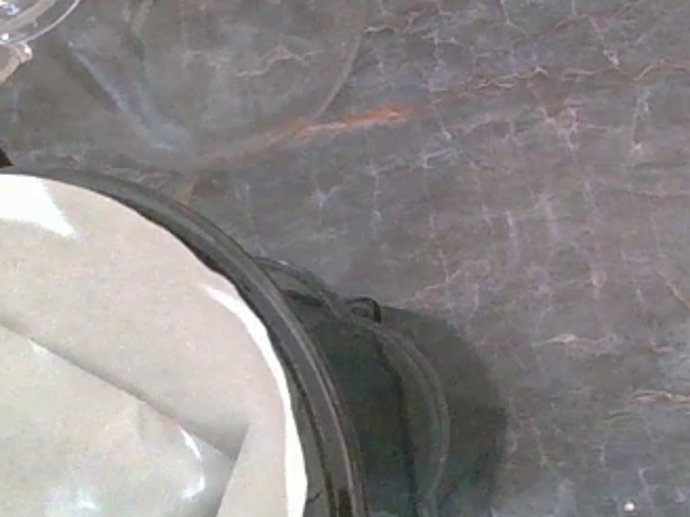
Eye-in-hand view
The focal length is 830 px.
What's the spatial distance between the surface at column 478, row 444 and the surface at column 463, row 122? Answer in a sentence.
Answer:
The distance is about 0.110 metres.
Tell me the distance from the viewpoint to the surface at column 190, row 72. Tell me briefly.
Answer:
Depth: 0.321 metres.
Work out how far the surface at column 449, row 305 is from the camera's viewpoint. Tell me briefly.
Answer:
Depth: 0.277 metres.
